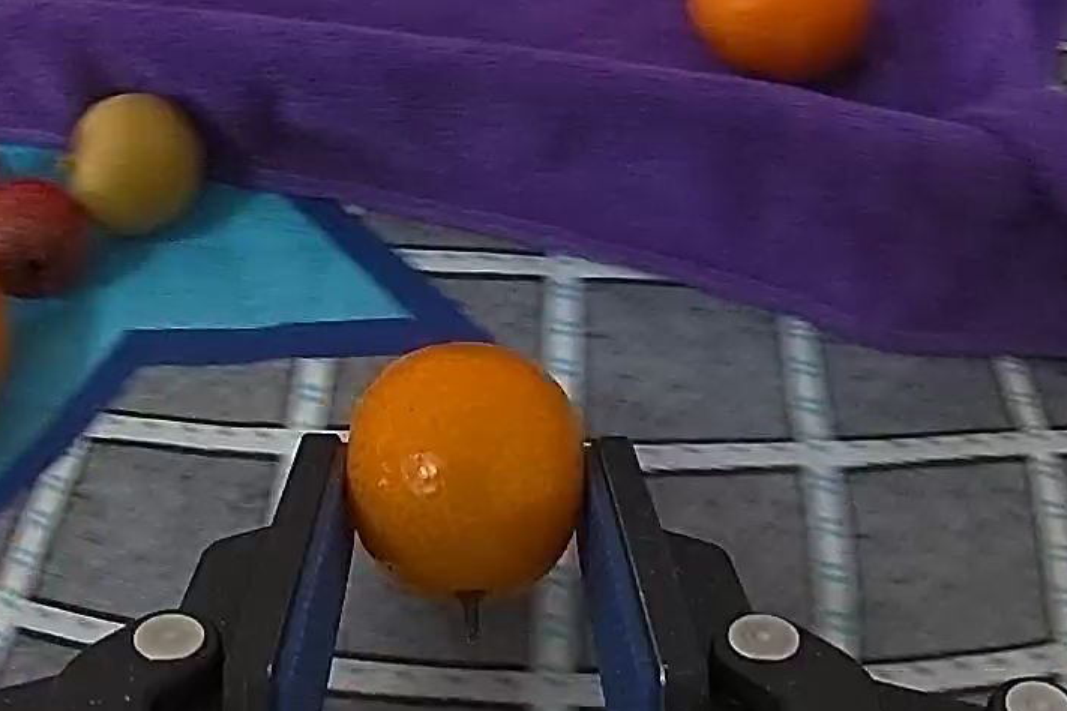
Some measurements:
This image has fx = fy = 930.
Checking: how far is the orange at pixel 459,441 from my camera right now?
104 mm

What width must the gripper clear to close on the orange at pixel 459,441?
28 mm

